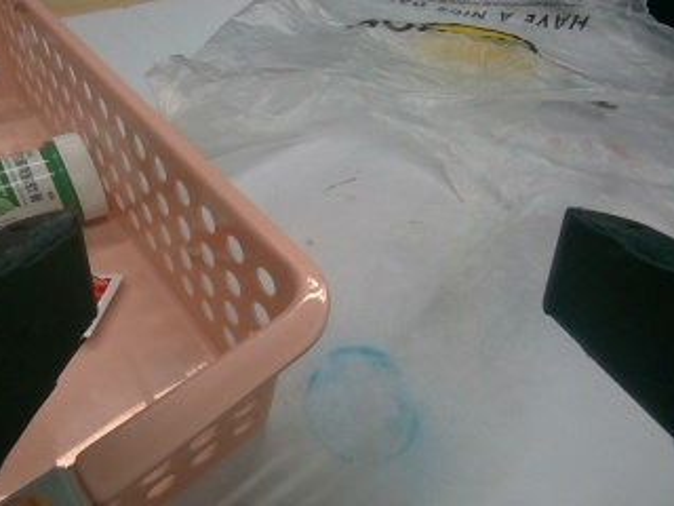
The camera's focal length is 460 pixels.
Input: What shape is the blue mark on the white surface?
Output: The blue mark is a rough circle, like a ring.
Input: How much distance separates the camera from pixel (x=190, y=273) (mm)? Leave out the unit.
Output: 169
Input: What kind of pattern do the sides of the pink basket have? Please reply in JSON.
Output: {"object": "pink basket", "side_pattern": "rows of oval holes"}
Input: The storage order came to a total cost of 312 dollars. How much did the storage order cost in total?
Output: The storage order cost 312 dollars in total.
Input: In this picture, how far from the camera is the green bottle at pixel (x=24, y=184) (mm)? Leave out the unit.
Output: 181
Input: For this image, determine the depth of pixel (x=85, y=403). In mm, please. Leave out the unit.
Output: 161
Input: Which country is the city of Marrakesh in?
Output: Marrakesh is in Morocco.
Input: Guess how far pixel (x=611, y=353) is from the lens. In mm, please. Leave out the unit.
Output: 78
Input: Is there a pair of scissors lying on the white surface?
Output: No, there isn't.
